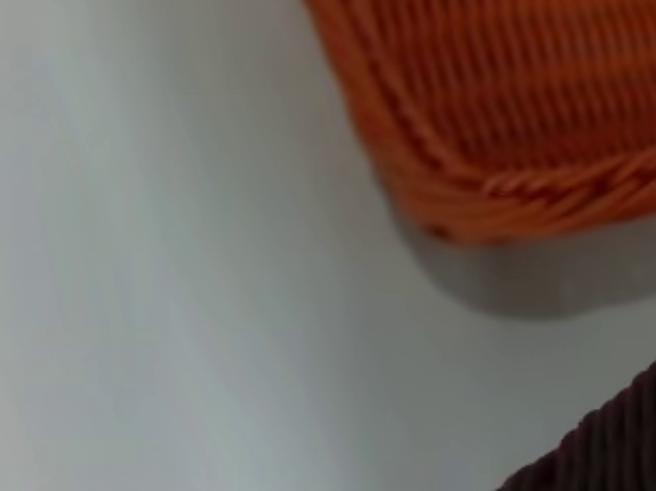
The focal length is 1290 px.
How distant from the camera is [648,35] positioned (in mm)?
417

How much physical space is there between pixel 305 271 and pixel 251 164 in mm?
35

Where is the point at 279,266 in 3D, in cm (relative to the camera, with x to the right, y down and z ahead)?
(-1.4, 0.6, 37.3)

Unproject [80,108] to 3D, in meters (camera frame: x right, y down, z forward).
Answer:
(-0.070, -0.039, 0.376)

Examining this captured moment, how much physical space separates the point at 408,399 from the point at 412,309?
2.6cm

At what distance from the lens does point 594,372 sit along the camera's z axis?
0.383 m

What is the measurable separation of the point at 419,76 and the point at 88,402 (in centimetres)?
13.4

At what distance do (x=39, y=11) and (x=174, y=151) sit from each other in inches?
2.22

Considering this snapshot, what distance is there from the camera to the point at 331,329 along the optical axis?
370mm

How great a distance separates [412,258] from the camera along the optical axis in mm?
382

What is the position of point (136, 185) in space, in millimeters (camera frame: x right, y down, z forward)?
(-54, -17, 372)

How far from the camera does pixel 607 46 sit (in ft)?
1.351

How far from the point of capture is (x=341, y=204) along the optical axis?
38.3 centimetres

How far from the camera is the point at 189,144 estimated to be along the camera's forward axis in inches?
14.91

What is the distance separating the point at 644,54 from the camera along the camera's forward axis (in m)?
0.414

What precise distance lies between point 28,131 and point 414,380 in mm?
128

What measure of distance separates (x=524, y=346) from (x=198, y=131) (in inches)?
4.48

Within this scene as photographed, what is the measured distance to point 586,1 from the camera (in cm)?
41.6
